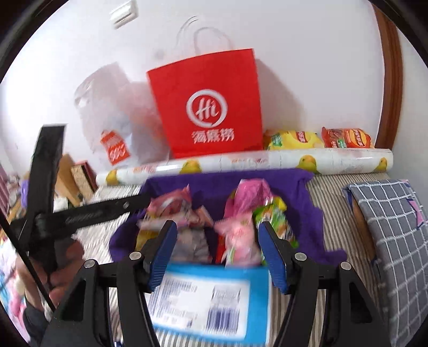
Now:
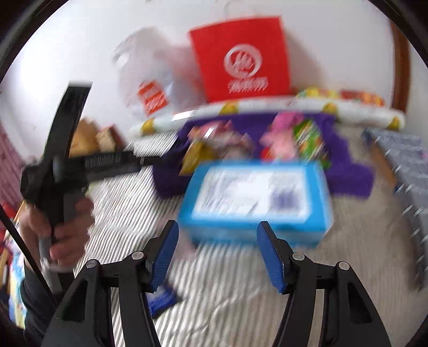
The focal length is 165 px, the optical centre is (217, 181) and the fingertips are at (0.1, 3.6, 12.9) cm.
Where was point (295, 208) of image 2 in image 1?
[231, 330]
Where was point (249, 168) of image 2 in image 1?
[195, 272]
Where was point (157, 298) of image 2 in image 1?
out of view
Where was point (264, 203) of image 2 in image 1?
[202, 318]
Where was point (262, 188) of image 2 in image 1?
[203, 301]
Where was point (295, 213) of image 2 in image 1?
[232, 331]
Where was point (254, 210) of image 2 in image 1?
[193, 324]
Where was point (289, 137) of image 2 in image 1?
[248, 221]
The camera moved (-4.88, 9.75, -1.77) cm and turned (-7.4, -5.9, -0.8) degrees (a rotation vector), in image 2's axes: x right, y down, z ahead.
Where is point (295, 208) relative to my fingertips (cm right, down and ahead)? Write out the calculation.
In image 1: (231, 330)
Lens distortion: too large to triangulate
Depth ≈ 14.3 cm
Right of the camera ≈ 7.4 cm
Down from the camera ≈ 2.6 cm
From the fingertips = (right, down, depth) - fingertips = (7.4, 2.6, 14.3) - (0.1, 3.6, 12.9) = (7.3, -1.0, 1.4) cm
Would the fingertips close on that exact spot? no
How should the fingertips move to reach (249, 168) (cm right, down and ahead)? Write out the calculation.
In image 1: (195, 272)
Lens distortion: too large to triangulate
Depth ≈ 19.2 cm
Right of the camera = (x - centre x) * depth / focal length = (249 - 217) * 19.2 / 165 = 3.7 cm
Down from the camera = (y - centre y) * depth / focal length = (168 - 181) * 19.2 / 165 = -1.5 cm
From the fingertips = (right, down, depth) - fingertips = (3.7, -1.5, 19.2) - (0.1, 3.6, 12.9) = (3.6, -5.1, 6.3) cm
Would the fingertips close on that exact spot? no
